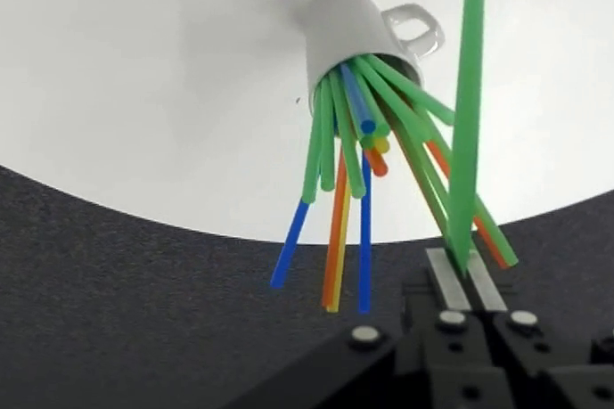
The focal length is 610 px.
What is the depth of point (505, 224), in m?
2.17
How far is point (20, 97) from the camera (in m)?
0.53
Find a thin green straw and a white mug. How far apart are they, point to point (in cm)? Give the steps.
Thin green straw: at (323, 98), depth ≈ 43.6 cm
White mug: at (351, 28), depth ≈ 44.8 cm
Gap in the image plane ≈ 5.7 cm
Depth gap = 44.8 − 43.6 = 1.2 cm
Total distance = √(gap in the image plane² + depth gap²) = √(5.7² + 1.2²) = 5.8 cm
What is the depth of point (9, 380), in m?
2.37
